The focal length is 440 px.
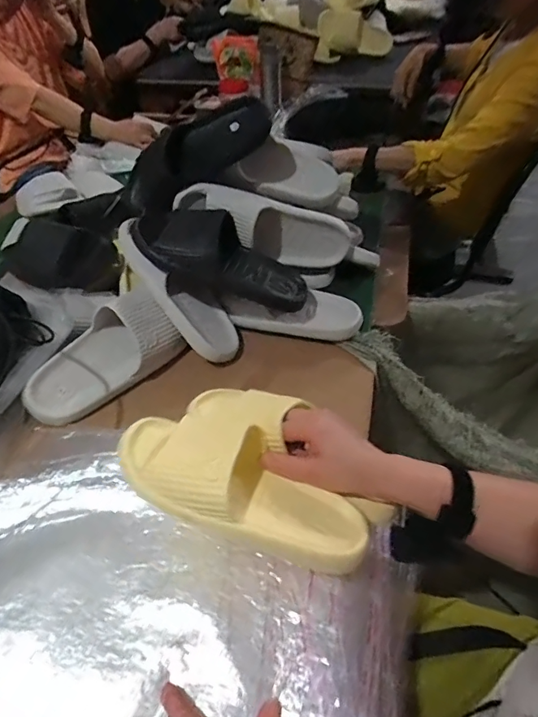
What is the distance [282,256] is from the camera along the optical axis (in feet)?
2.60

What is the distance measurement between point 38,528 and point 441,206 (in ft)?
4.20

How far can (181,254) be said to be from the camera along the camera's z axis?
0.66m

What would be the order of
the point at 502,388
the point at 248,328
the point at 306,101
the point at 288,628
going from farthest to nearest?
the point at 306,101 → the point at 502,388 → the point at 248,328 → the point at 288,628

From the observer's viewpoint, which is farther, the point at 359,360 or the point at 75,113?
the point at 75,113

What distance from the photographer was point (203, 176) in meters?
0.76

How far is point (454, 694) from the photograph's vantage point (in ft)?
1.58

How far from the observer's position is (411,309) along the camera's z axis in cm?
83.8

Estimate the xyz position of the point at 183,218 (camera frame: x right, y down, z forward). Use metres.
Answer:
(-0.141, -0.232, 0.735)

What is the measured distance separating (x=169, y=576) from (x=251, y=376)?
327mm

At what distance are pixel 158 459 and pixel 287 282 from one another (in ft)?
1.24

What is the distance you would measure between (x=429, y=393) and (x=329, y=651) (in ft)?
1.46

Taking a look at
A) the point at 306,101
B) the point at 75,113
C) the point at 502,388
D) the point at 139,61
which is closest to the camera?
the point at 502,388

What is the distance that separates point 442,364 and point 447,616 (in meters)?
0.54

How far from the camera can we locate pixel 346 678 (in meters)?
0.40

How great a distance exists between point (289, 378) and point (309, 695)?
1.362 feet

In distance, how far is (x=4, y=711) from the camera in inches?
15.45

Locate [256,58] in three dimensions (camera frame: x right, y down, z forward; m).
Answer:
(-0.038, -0.940, 1.389)

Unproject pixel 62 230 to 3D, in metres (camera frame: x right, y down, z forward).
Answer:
(-0.361, -0.225, 0.777)

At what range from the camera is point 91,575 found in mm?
471

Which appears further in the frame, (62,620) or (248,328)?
(248,328)

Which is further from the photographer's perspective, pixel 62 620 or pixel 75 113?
pixel 75 113

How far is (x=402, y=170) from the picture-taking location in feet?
3.38
